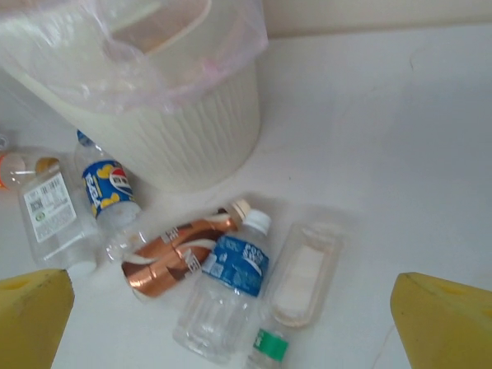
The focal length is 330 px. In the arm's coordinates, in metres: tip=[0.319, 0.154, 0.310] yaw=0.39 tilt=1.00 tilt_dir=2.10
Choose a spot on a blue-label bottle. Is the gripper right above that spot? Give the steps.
Blue-label bottle: at (232, 278)
Where the gripper would land: (287, 337)
Error right in the image: about -0.047 m
Error up in the image: about 0.051 m
Image right, in the arm's axes = (cos(yaw), sin(yaw)) = (cos(0.39), sin(0.39)) = (0.925, 0.380)
Image up, in the arm's axes = (-sin(yaw), cos(yaw)) = (-0.380, 0.925)
Move = error right * image right + error up * image up = -0.047 * (0.925, 0.380) + 0.051 * (-0.380, 0.925) = (-0.063, 0.029) m
Target = tip + move = (0.319, 0.154) + (-0.063, 0.029) = (0.256, 0.183) m
Distance to move = sqrt((-0.063)^2 + 0.029^2) = 0.069 m
Lined up (within 0.02 m)? 0.069 >= 0.02, so no
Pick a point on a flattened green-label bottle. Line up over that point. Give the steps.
Flattened green-label bottle: at (270, 346)
Where the gripper would land: (287, 337)
Error right in the image: about -0.015 m
Error up in the image: about -0.009 m
Image right, in the arm's axes = (cos(yaw), sin(yaw)) = (cos(0.39), sin(0.39)) = (0.925, 0.380)
Image up, in the arm's axes = (-sin(yaw), cos(yaw)) = (-0.380, 0.925)
Move = error right * image right + error up * image up = -0.015 * (0.925, 0.380) + (-0.009) * (-0.380, 0.925) = (-0.010, -0.014) m
Target = tip + move = (0.319, 0.154) + (-0.010, -0.014) = (0.309, 0.140) m
Distance to move = sqrt((-0.010)^2 + (-0.014)^2) = 0.017 m
Already lined up (within 0.02 m)? 0.017 < 0.02, so yes
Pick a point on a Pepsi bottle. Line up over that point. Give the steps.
Pepsi bottle: at (106, 189)
Where the gripper would land: (287, 337)
Error right in the image: about -0.212 m
Error up in the image: about 0.167 m
Image right, in the arm's axes = (cos(yaw), sin(yaw)) = (cos(0.39), sin(0.39)) = (0.925, 0.380)
Image up, in the arm's axes = (-sin(yaw), cos(yaw)) = (-0.380, 0.925)
Move = error right * image right + error up * image up = -0.212 * (0.925, 0.380) + 0.167 * (-0.380, 0.925) = (-0.260, 0.074) m
Target = tip + move = (0.319, 0.154) + (-0.260, 0.074) = (0.059, 0.228) m
Distance to move = sqrt((-0.260)^2 + 0.074^2) = 0.270 m
Already lined up (within 0.02 m)? 0.270 >= 0.02, so no
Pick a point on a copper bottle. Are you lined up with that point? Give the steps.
Copper bottle: at (175, 254)
Where the gripper would land: (287, 337)
Error right in the image: about -0.113 m
Error up in the image: about 0.080 m
Image right, in the arm's axes = (cos(yaw), sin(yaw)) = (cos(0.39), sin(0.39)) = (0.925, 0.380)
Image up, in the arm's axes = (-sin(yaw), cos(yaw)) = (-0.380, 0.925)
Move = error right * image right + error up * image up = -0.113 * (0.925, 0.380) + 0.080 * (-0.380, 0.925) = (-0.135, 0.031) m
Target = tip + move = (0.319, 0.154) + (-0.135, 0.031) = (0.184, 0.185) m
Distance to move = sqrt((-0.135)^2 + 0.031^2) = 0.139 m
Lined up (within 0.02 m)? 0.139 >= 0.02, so no
